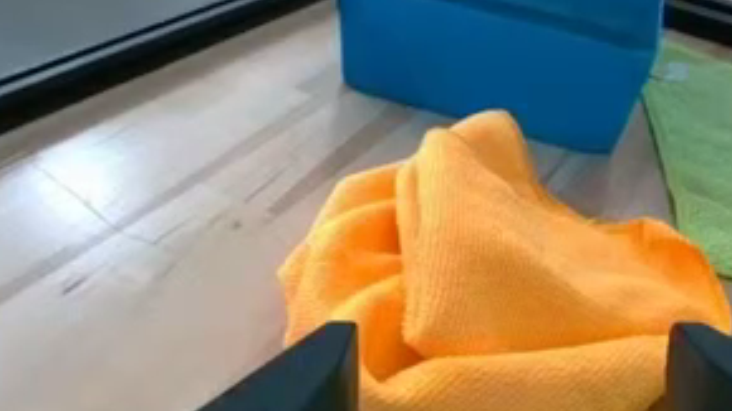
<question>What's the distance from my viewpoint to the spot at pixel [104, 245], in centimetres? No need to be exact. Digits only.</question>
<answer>33</answer>
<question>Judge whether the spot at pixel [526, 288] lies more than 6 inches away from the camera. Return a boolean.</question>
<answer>True</answer>
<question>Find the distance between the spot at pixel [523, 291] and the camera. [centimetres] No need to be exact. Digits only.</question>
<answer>27</answer>
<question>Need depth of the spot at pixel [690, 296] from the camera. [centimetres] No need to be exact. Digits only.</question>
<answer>30</answer>
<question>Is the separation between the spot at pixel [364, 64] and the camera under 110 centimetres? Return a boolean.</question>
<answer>True</answer>
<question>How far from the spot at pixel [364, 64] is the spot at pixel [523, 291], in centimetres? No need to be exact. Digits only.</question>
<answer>23</answer>
